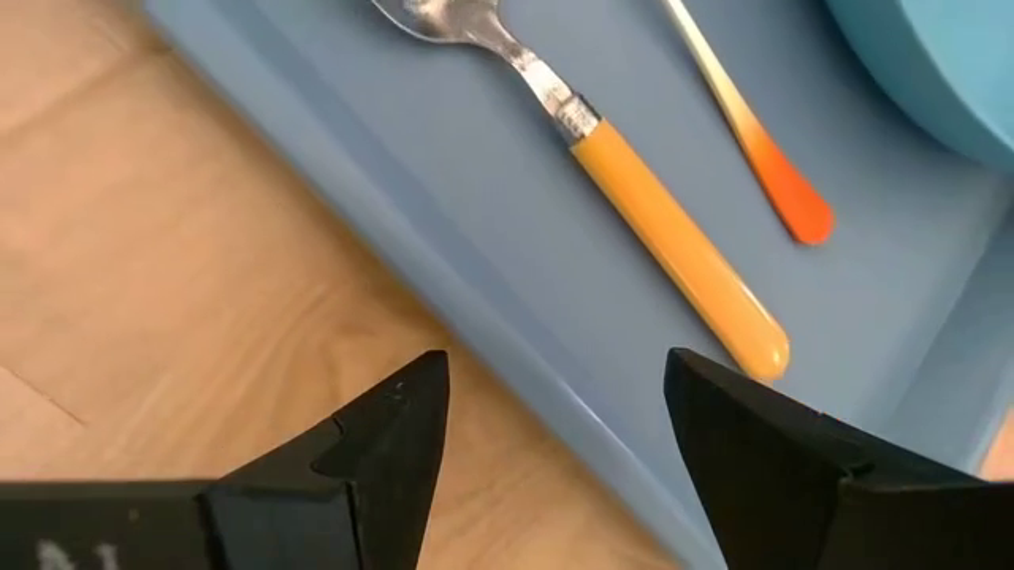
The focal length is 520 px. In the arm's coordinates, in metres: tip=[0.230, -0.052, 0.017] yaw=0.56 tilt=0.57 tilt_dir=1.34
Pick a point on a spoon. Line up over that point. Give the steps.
Spoon: at (713, 271)
Spot straight below the gripper: (529, 372)
Error right in the picture ≈ 0.061 m
Error up in the picture ≈ 0.026 m
Picture right, in the arm's axes = (cos(yaw), sin(yaw)) = (cos(0.56), sin(0.56)) = (0.847, 0.531)
Picture up, in the arm's axes = (-sin(yaw), cos(yaw)) = (-0.531, 0.847)
Move = error right × picture right + error up × picture up = 0.061 × (0.847, 0.531) + 0.026 × (-0.531, 0.847) = (0.038, 0.054) m
Goal = tip + move = (0.230, -0.052) + (0.038, 0.054) = (0.268, 0.002) m
Length of the move = √(0.038² + 0.054²) = 0.066 m
Lined up before moving (within 0.02 m)? 0.066 ≥ 0.02, so no
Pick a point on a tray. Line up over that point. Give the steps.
Tray: at (400, 117)
Spot straight below the gripper: (529, 372)
Error right in the picture ≈ -0.028 m
Error up in the picture ≈ 0.063 m
Picture right, in the arm's axes = (cos(yaw), sin(yaw)) = (cos(0.56), sin(0.56)) = (0.847, 0.531)
Picture up, in the arm's axes = (-sin(yaw), cos(yaw)) = (-0.531, 0.847)
Move = error right × picture right + error up × picture up = -0.028 × (0.847, 0.531) + 0.063 × (-0.531, 0.847) = (-0.057, 0.038) m
Goal = tip + move = (0.230, -0.052) + (-0.057, 0.038) = (0.173, -0.014) m
Length of the move = √((-0.057)² + 0.038²) = 0.069 m
Lined up before moving (within 0.02 m)? 0.069 ≥ 0.02, so no
